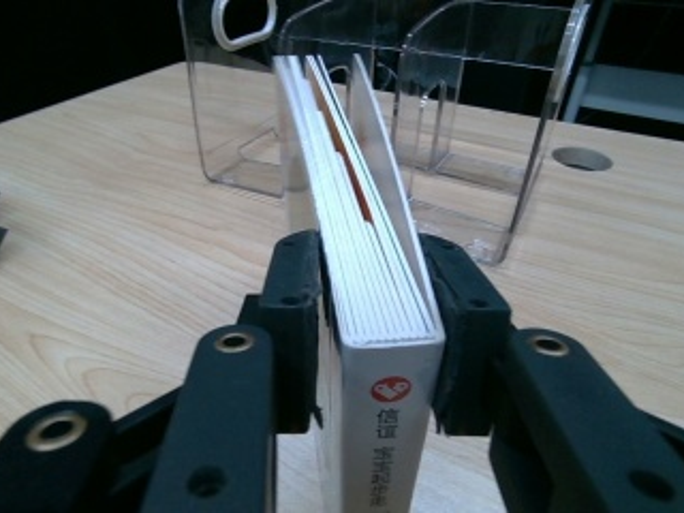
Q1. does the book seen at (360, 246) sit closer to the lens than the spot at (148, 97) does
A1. Yes.

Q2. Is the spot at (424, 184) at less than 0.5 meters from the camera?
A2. Yes.

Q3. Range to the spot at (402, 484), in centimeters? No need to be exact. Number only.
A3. 10

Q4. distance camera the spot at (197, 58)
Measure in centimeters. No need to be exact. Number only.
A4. 33

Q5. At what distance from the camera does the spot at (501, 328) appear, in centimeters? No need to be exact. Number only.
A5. 8

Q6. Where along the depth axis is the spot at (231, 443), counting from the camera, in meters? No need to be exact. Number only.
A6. 0.05

